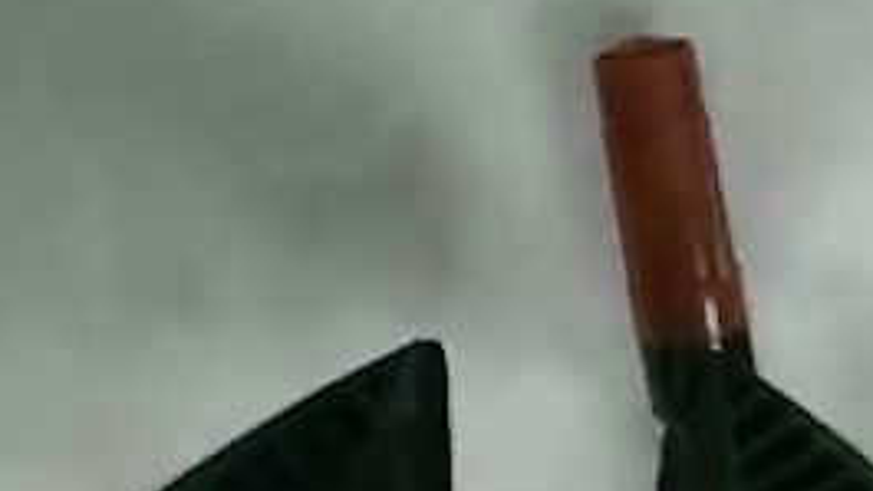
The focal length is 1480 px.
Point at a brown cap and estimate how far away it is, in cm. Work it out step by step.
Pixel: (680, 271)
Edge pixels: (642, 37), (695, 345)
Apparent span = sqrt((695 - 642)^2 + (345 - 37)^2) = 313 px
Real span ≈ 2.8 cm
Distance = focal length * real span / apparent span = 1480 * 2.8 / 313 = 13.2 cm
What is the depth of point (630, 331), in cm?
14.4
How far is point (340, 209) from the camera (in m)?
0.137
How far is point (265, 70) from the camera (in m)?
0.133
